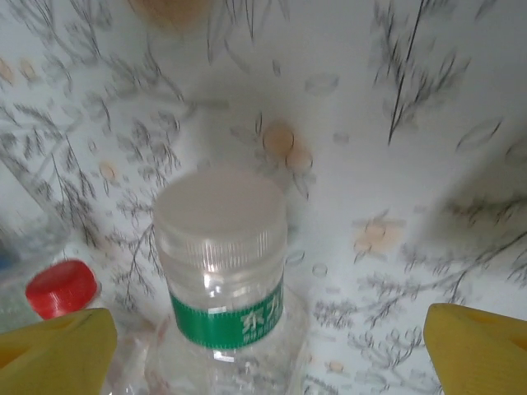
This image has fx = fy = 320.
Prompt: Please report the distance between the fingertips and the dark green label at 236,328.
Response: 1.2 centimeters

